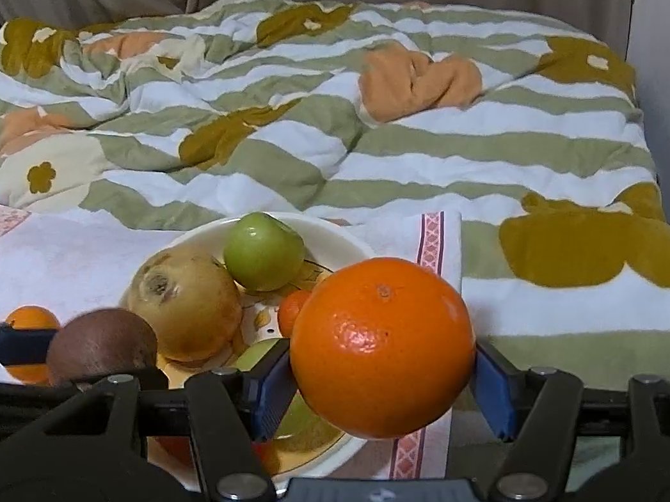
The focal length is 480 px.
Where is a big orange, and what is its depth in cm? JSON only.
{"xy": [382, 337], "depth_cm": 11.6}
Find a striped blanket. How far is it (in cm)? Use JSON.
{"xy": [262, 100], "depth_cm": 84.3}
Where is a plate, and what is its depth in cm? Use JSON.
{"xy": [311, 444], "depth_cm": 24.8}
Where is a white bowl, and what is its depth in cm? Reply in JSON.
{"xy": [333, 247], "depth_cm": 32.2}
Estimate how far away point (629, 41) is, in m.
1.060
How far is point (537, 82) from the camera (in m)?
0.822
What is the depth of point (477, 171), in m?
0.679
